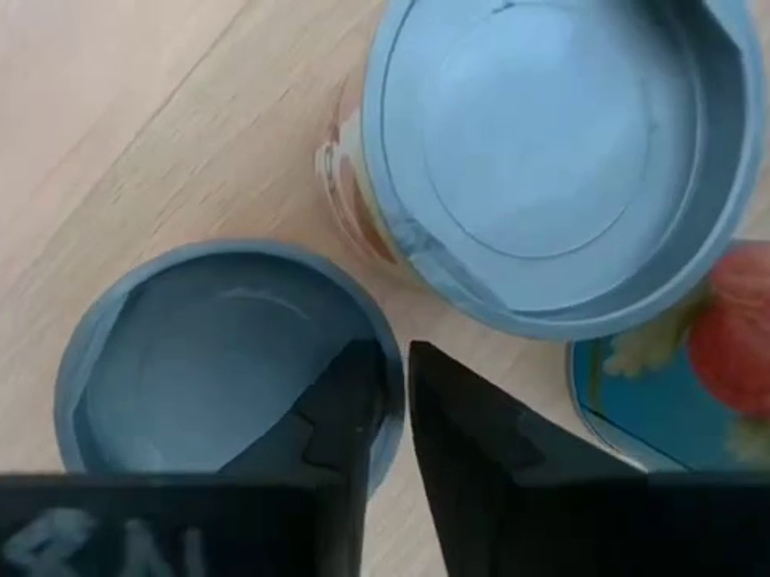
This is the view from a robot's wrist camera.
Estimate the distance from the fingertips to the taller can at (565, 146). Round it. Distance from the fingertips to the taller can at (565, 146): 6 cm.
left or right of the gripper, the bluish-topped can at (533, 145)? The bluish-topped can at (533, 145) lies to the gripper's right.
What is the vertical displacement of the bluish-topped can at (533, 145) from the gripper axis in the gripper's frame? Round it. To line the gripper up with the bluish-topped can at (533, 145) in its own frame, it must move 5 cm up.
